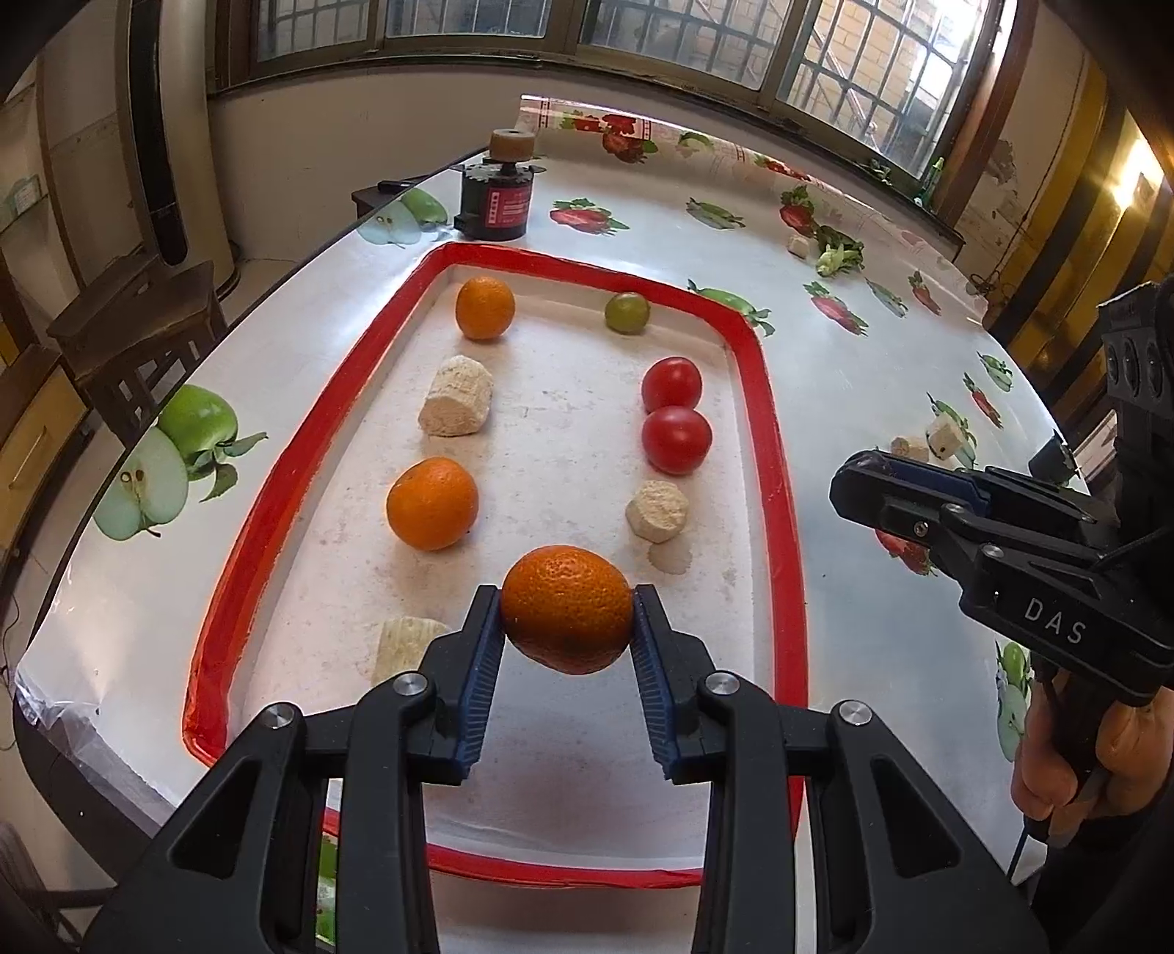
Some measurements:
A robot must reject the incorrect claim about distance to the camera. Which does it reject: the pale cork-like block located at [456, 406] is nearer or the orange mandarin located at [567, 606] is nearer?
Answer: the pale cork-like block is nearer
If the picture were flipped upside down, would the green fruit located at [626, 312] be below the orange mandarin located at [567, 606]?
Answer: yes
